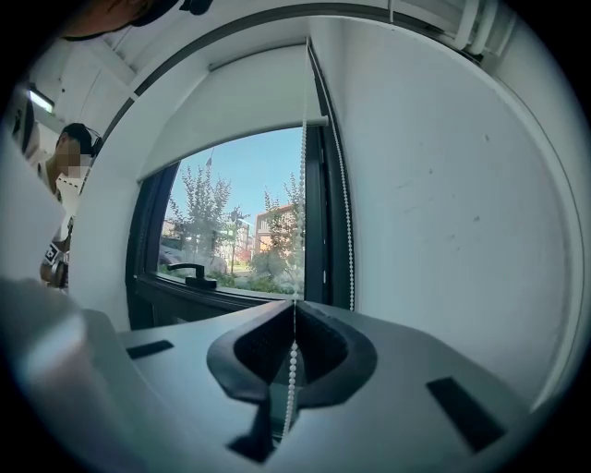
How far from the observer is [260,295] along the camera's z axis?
315 millimetres

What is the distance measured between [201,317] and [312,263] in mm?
315

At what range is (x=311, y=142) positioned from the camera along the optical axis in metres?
0.32

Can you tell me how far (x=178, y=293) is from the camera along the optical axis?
304 millimetres

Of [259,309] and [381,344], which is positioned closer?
[381,344]

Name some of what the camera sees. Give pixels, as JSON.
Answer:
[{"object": "window handle", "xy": [198, 272]}, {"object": "chain", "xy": [302, 185]}, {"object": "white roller blind", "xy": [231, 120]}]

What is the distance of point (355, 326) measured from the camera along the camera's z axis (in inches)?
2.53

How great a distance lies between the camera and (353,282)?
208mm

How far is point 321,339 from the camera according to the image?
0.07 meters

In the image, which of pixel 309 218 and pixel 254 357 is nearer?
pixel 254 357

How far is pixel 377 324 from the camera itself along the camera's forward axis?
0.06 metres

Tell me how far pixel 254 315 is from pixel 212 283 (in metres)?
0.35

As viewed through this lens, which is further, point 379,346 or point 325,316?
point 325,316

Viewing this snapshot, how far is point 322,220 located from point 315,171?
12.0 centimetres

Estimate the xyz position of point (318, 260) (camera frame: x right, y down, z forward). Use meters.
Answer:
(0.043, 0.050, 0.262)

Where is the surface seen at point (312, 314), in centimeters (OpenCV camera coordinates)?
(1.1, 5.2, 8.3)

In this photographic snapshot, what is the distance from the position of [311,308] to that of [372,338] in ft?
0.15

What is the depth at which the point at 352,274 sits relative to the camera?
0.21 meters
